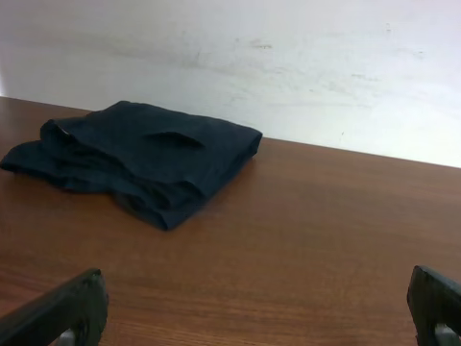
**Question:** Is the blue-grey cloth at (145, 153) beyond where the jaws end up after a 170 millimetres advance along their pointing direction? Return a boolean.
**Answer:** True

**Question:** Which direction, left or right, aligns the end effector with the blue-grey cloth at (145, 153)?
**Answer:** left

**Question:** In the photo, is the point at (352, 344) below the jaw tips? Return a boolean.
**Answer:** True

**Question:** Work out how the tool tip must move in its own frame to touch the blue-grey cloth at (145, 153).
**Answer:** Left by 159 millimetres / down by 92 millimetres / forward by 327 millimetres

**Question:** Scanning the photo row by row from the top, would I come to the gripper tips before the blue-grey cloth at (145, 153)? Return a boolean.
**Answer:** False

